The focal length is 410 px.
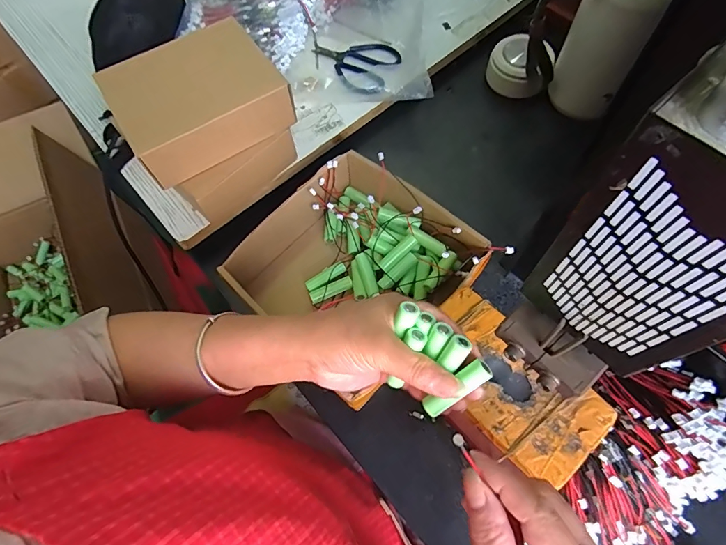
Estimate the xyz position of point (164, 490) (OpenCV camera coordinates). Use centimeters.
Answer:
(-10.2, 11.2, 21.0)

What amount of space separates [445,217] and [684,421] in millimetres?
261

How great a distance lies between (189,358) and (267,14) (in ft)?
1.530

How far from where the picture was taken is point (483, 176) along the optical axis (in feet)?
1.752

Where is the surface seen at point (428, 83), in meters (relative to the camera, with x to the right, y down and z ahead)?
(0.081, -0.236, 0.512)

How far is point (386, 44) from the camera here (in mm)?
578

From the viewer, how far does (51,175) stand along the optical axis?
2.169 ft

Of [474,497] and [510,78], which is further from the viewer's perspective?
[510,78]

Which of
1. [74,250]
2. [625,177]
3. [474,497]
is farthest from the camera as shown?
[74,250]

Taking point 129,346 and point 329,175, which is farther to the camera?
point 329,175

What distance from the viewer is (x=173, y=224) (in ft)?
1.561

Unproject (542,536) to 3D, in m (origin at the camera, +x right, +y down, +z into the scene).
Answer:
(0.086, 0.127, 0.197)

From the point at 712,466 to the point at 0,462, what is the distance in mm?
453

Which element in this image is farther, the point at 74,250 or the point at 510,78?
the point at 74,250

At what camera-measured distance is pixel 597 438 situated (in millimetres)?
299

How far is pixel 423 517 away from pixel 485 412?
0.454 feet

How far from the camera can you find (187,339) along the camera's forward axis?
0.310 m

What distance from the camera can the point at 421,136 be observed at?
566 mm

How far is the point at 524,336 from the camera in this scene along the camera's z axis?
0.774 feet

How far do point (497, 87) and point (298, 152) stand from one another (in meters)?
0.291

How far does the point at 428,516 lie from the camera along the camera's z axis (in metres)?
0.372

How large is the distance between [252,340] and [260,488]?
0.095 m

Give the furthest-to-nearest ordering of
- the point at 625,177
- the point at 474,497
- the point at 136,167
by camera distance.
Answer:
the point at 136,167, the point at 474,497, the point at 625,177
